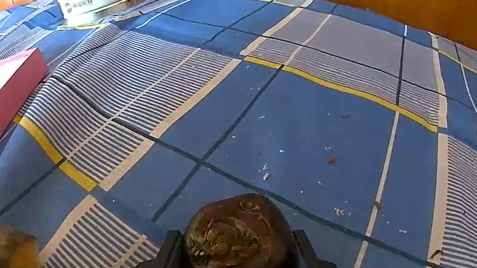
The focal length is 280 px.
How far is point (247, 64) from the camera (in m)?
0.21
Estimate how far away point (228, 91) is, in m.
0.20
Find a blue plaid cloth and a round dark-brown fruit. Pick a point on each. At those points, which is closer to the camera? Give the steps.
Blue plaid cloth: at (463, 191), depth ≈ 13.0 cm
Round dark-brown fruit: at (237, 249), depth ≈ 9.7 cm
Comparison: 9.7 < 13.0
Answer: round dark-brown fruit
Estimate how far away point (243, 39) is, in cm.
24.4
